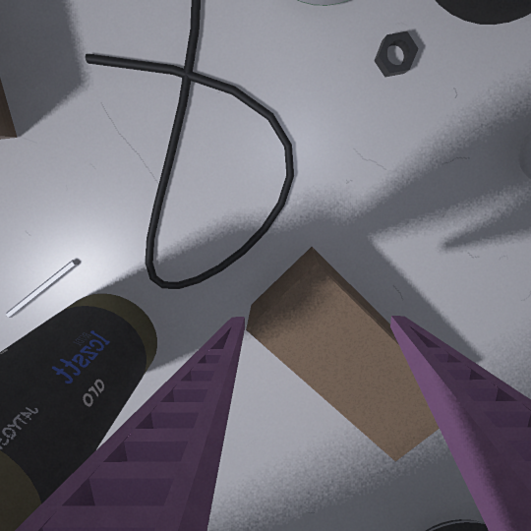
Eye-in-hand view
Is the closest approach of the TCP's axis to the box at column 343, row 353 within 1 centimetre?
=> No
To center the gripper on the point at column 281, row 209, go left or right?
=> Left
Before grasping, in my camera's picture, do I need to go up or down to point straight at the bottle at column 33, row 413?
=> Down
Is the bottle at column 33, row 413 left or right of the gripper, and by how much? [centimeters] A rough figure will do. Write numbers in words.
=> Eight centimetres left
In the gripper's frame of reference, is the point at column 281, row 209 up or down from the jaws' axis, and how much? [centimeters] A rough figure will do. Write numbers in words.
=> Three centimetres up
